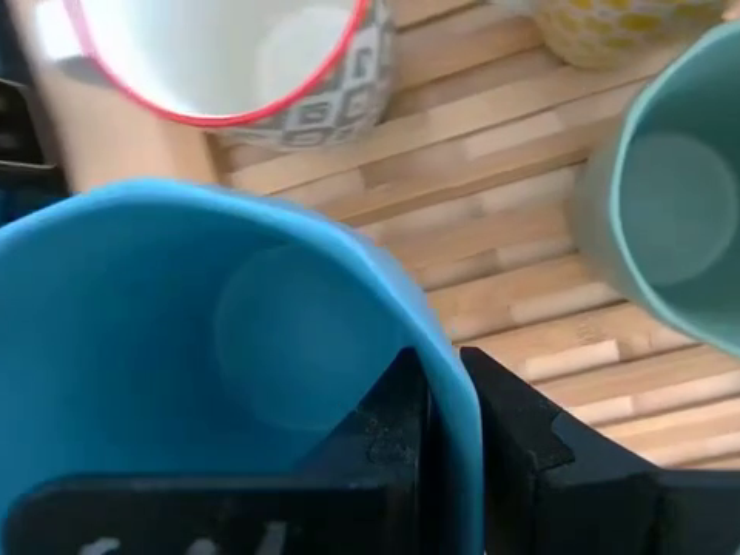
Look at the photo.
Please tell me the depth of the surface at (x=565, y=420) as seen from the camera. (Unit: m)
0.070 m
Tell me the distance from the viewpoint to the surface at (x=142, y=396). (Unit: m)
0.134 m
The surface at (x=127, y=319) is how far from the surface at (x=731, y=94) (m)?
0.197 m
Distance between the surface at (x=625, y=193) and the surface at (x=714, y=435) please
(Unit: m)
0.118 m
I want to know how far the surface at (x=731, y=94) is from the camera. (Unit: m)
0.159 m
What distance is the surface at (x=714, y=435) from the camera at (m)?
0.216 m
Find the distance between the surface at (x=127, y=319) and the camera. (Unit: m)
0.127 m
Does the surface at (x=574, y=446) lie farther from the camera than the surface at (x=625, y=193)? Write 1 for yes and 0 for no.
0
